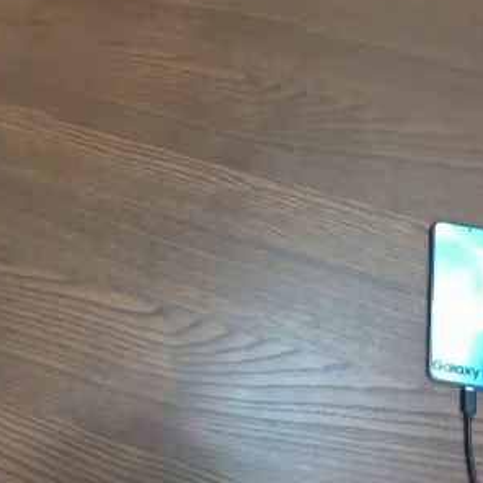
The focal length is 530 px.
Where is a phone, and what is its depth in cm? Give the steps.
Pixel: (470, 333)
Endpoints: (469, 385), (472, 227)
Span in the image = √((472 - 469)² + (385 - 227)²) = 158 px
Real span ≈ 15.6 cm
Depth = focal length · real span / span in the image = 530 · 15.6 / 158 = 52.3 cm
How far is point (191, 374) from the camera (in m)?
0.483
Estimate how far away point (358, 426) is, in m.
0.470
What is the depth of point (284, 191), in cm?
55.9
